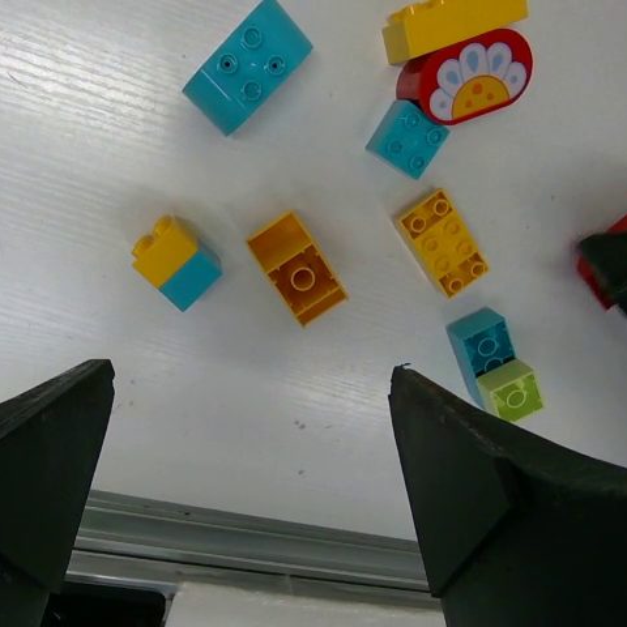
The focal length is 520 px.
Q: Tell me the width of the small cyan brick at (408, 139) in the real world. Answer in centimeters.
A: 3.4 centimeters
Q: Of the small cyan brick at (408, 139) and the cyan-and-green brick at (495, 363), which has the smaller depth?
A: The small cyan brick
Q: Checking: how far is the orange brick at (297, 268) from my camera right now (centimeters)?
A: 27.7 centimeters
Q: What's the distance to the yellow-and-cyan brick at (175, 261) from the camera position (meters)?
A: 0.277 meters
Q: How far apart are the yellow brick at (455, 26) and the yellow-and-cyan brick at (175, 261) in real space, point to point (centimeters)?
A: 18.6 centimeters
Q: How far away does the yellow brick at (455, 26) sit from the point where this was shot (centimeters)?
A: 25.4 centimeters
